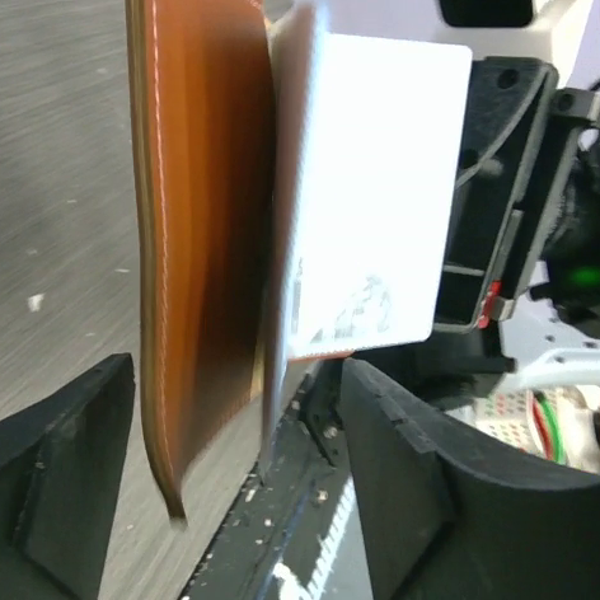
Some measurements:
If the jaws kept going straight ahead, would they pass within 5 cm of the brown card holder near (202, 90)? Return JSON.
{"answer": false}
